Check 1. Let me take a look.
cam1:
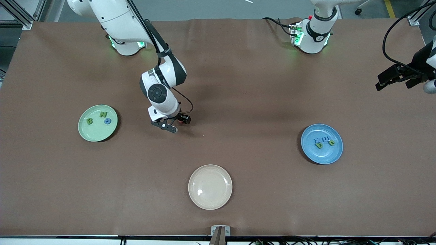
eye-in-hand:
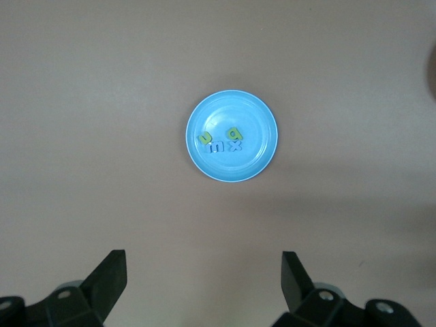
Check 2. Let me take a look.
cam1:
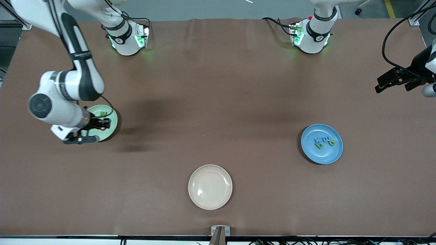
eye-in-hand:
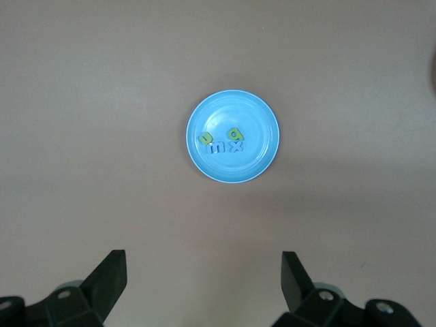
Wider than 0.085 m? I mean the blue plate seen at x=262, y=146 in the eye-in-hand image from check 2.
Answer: Yes
